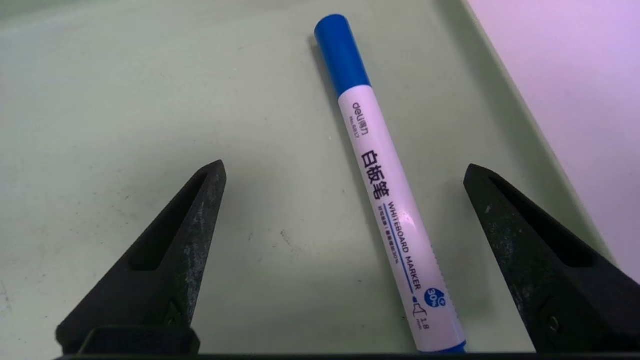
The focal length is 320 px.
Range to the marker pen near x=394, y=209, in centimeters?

Depth: 11.6 centimeters.

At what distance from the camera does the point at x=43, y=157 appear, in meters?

The depth is 0.145 meters.

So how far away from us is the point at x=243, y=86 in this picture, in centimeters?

Approximately 15.2 centimeters.

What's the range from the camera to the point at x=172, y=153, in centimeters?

Maybe 14.3 centimeters.

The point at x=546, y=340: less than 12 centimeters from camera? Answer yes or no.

Yes.

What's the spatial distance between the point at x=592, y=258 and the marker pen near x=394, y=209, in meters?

It's about 0.056 meters.

